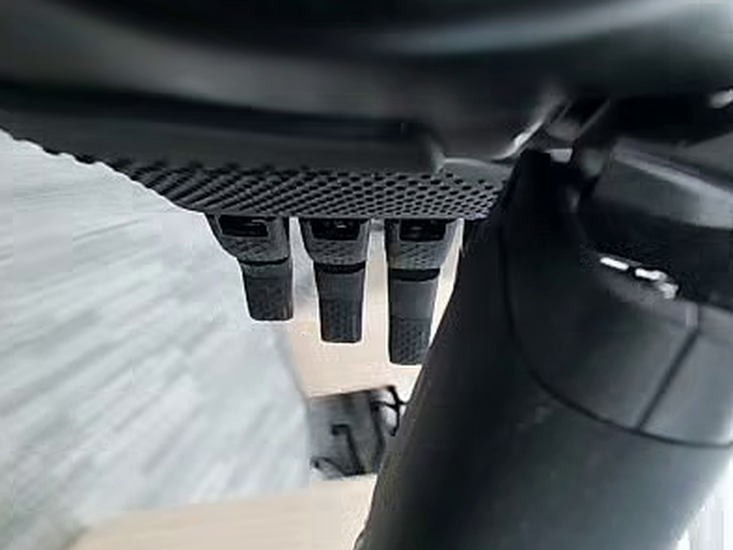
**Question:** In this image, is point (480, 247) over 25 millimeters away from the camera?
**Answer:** Yes

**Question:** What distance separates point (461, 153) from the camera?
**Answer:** 6.0 centimeters

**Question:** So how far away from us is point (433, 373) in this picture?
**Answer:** 6.4 centimeters

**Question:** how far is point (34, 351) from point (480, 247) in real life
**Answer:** 108.5 centimeters

